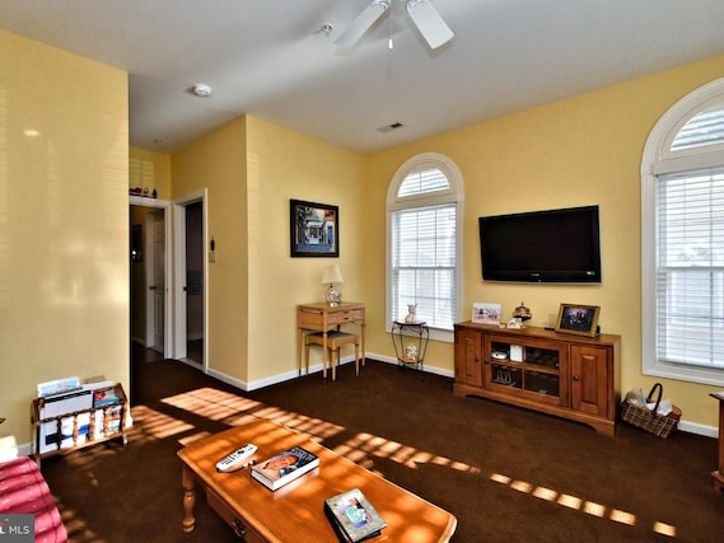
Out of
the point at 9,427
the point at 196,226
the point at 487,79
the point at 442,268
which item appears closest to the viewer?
the point at 9,427

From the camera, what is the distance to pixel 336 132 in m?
4.15

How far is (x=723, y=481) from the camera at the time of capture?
6.70 feet

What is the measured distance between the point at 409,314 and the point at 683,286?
2.46m

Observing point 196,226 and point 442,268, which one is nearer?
point 442,268

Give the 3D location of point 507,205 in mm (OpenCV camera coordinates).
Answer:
(1467, -671, 3712)

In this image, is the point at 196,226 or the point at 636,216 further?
the point at 196,226

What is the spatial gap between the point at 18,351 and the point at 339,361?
122 inches

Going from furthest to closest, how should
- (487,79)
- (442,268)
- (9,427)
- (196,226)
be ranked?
(196,226) > (442,268) > (487,79) > (9,427)

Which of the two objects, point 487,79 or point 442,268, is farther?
point 442,268

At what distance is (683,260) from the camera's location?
2835 millimetres

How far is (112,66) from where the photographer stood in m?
2.71

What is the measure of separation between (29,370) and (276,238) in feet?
7.51

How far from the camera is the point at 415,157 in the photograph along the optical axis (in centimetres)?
442

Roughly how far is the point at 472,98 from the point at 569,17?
110 centimetres

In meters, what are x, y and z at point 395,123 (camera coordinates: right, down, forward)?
(0.35, -1.58, 3.90)

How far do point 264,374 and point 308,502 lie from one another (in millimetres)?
2621

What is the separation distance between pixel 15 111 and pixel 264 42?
66.1 inches

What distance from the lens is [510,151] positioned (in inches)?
145

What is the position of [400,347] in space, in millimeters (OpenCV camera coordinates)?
(479, 970, 4610)

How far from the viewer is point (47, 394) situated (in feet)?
7.62

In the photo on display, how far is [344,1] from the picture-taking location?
2.07 meters

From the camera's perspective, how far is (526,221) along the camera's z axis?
352 centimetres
